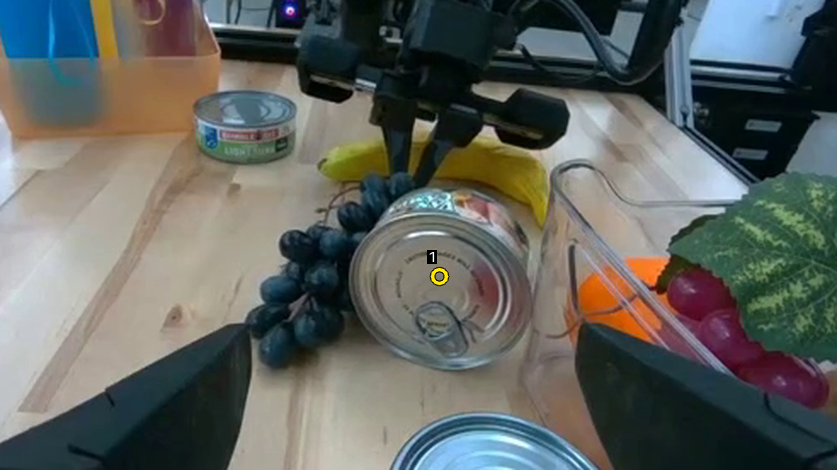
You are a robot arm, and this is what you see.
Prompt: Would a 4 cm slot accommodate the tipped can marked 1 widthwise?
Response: No

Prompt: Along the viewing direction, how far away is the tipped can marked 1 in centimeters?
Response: 24.8 cm

